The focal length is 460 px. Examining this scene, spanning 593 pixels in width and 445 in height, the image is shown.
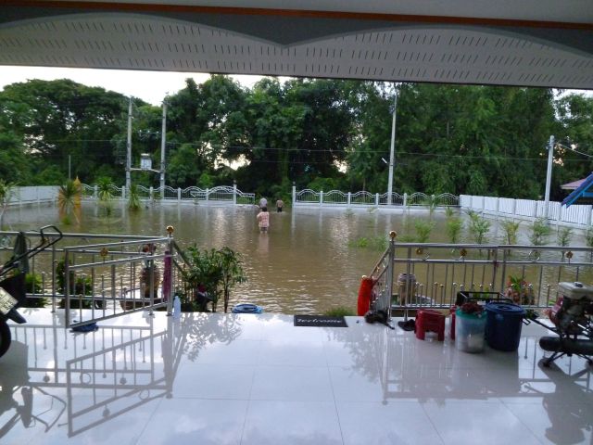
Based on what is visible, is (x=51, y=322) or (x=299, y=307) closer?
(x=51, y=322)

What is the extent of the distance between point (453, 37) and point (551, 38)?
0.63m

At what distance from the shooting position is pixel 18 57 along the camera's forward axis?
11.6ft

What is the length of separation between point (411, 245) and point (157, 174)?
1144 inches

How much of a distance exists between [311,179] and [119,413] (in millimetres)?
31734

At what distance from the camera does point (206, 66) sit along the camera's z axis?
12.2 feet

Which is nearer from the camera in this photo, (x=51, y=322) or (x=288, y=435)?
(x=288, y=435)

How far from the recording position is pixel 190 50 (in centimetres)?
338

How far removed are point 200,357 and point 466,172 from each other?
3043 cm

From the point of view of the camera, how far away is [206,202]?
89.9 feet

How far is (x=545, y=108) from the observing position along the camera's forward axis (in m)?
31.8

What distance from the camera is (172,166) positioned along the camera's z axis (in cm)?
3088

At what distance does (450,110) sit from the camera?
31984mm

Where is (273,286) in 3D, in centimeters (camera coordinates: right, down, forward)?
(-41, 115, 814)

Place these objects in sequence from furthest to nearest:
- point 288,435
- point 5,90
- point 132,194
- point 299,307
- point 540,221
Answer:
point 5,90, point 132,194, point 540,221, point 299,307, point 288,435

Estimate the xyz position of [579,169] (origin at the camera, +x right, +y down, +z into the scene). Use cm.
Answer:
(1992, -375, 3209)

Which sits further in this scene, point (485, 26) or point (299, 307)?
point (299, 307)

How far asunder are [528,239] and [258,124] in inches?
830

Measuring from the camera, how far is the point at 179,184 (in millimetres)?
31203

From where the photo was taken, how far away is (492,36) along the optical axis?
3057 millimetres

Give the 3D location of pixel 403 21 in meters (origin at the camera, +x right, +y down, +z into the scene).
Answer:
(0.70, -1.31, 2.98)

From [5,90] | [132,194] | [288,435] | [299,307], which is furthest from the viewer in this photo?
[5,90]

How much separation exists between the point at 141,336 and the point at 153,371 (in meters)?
0.77
